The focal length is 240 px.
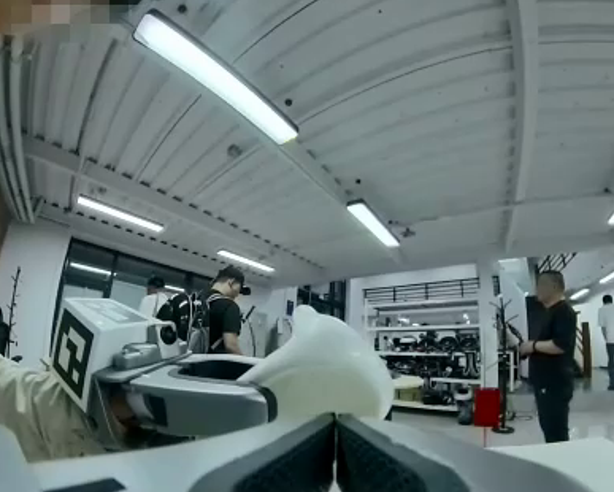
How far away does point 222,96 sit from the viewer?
4.796ft

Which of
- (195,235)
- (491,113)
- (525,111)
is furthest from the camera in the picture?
(195,235)

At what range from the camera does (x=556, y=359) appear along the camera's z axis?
2.955 ft

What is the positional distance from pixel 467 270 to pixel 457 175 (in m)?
3.11

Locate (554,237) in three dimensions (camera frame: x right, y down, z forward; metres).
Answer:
(4.070, -0.362, 2.828)

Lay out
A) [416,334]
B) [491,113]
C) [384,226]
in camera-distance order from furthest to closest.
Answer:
1. [416,334]
2. [384,226]
3. [491,113]

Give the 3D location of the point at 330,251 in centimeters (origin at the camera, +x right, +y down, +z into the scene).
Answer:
(44.4, 9.8, 450.6)

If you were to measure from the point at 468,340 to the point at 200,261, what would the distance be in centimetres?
535.7

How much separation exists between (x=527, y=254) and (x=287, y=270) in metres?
4.55

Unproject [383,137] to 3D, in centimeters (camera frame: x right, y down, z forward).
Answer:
(67.2, -102.1, 210.5)

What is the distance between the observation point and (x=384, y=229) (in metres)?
2.93

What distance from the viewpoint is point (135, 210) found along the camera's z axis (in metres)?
3.47

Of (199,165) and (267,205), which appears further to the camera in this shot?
(267,205)

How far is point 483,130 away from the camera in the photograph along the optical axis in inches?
69.78

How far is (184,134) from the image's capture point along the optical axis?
222.5 centimetres

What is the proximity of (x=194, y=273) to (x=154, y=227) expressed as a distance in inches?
84.23

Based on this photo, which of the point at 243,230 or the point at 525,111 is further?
the point at 243,230

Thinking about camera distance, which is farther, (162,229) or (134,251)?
(134,251)

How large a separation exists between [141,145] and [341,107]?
80.95 inches

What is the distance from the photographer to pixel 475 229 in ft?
10.59

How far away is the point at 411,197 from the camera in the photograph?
2828 mm

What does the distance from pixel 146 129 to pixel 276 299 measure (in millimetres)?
4430

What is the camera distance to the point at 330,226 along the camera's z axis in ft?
12.05
